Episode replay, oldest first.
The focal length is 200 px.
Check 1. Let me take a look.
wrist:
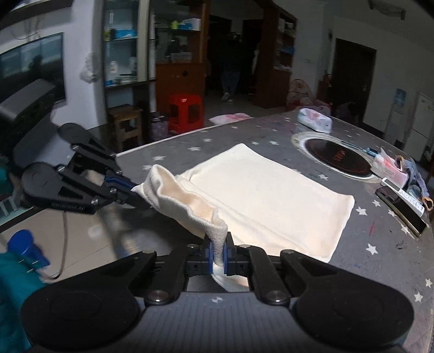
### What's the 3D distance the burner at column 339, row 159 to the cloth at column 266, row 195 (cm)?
The direct distance between the burner at column 339, row 159 and the cloth at column 266, row 195 works out to 33.7 cm.

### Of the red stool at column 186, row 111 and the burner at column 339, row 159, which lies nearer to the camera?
Out of the red stool at column 186, row 111 and the burner at column 339, row 159, closest to the camera is the burner.

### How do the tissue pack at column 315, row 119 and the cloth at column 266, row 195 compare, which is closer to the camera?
Of the tissue pack at column 315, row 119 and the cloth at column 266, row 195, nearest the camera position is the cloth.

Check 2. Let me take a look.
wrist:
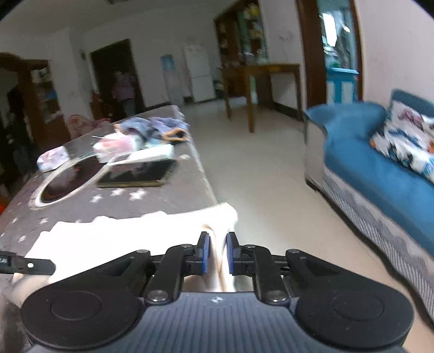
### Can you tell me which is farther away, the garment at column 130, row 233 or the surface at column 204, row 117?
Of the garment at column 130, row 233 and the surface at column 204, row 117, the more remote from the camera is the surface at column 204, row 117.

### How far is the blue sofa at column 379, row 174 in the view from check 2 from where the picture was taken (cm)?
The camera's distance to the blue sofa at column 379, row 174 in the view from check 2 comes out to 70.4 cm.

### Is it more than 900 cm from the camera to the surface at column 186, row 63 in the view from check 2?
no

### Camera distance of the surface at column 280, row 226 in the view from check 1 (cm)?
Relative to the camera, the surface at column 280, row 226 in the view from check 1 sits at a depth of 27.0 cm.

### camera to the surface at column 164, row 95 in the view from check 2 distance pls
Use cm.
The surface at column 164, row 95 in the view from check 2 has a depth from the camera of 426.6 cm.

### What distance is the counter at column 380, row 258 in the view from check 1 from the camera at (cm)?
Measured from the camera, the counter at column 380, row 258 in the view from check 1 is 22.2 cm away.

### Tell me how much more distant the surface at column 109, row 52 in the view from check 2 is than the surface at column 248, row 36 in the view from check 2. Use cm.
The depth gap between the surface at column 248, row 36 in the view from check 2 and the farther surface at column 109, row 52 in the view from check 2 is 58.0 cm.

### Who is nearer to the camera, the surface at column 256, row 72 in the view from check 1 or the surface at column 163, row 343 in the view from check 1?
Comparing the surface at column 256, row 72 in the view from check 1 and the surface at column 163, row 343 in the view from check 1, the smaller distance from the camera belongs to the surface at column 163, row 343 in the view from check 1.

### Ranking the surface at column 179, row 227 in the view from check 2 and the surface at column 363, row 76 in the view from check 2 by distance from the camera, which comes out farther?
For the surface at column 179, row 227 in the view from check 2 versus the surface at column 363, row 76 in the view from check 2, the deeper object is the surface at column 363, row 76 in the view from check 2.

